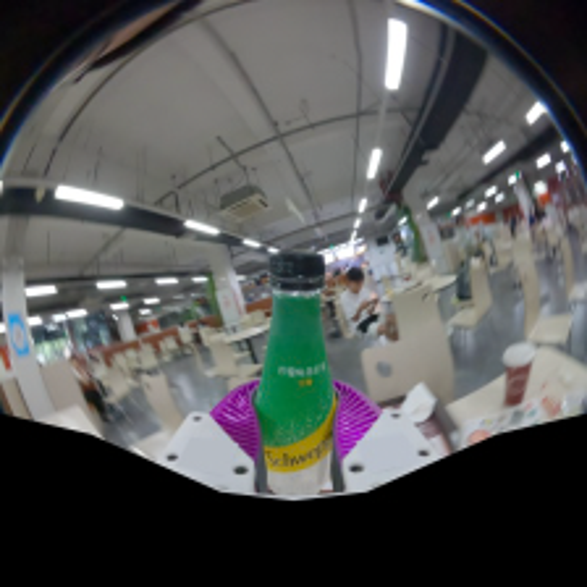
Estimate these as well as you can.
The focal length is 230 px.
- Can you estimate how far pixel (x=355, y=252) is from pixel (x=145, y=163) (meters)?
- 6.52 m
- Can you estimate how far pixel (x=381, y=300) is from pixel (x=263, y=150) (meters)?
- 3.10 m
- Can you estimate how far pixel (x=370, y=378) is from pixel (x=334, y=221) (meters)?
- 7.22 m
